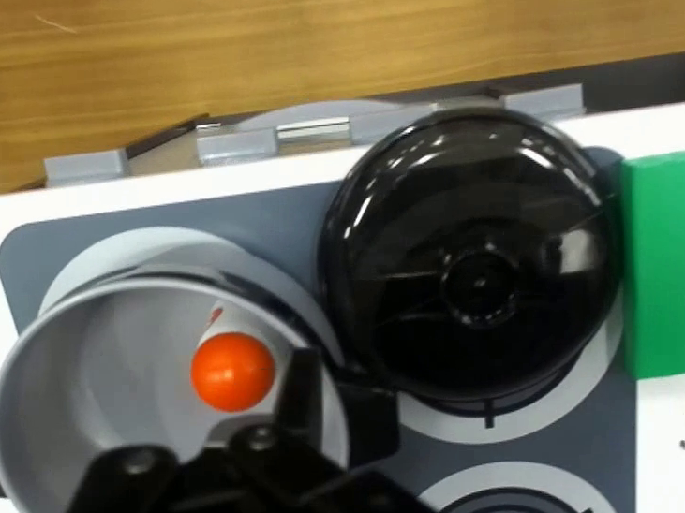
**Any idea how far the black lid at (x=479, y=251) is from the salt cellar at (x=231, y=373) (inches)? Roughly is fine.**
4 in

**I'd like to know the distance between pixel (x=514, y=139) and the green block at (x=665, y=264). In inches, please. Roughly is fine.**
3 in

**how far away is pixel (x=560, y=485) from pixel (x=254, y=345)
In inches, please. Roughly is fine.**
7 in

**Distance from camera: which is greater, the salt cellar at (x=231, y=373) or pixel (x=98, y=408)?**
Pixel (x=98, y=408)

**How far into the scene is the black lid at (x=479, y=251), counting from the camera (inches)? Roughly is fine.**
10 in

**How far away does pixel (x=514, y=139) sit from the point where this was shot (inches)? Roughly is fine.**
10 in

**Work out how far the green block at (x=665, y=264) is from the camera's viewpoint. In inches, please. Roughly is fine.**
10 in

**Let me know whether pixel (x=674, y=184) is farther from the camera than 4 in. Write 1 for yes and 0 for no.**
1

